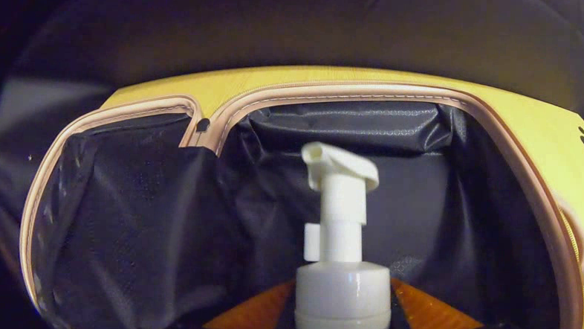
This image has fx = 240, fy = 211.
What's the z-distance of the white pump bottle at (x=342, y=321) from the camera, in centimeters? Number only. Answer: 7.7
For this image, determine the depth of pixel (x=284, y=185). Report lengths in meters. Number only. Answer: 0.200
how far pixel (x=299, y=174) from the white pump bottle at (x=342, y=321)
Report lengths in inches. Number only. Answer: 5.5
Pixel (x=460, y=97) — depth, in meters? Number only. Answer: 0.166
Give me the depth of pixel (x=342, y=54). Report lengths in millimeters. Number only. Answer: 283
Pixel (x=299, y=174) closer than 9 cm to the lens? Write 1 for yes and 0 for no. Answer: 0
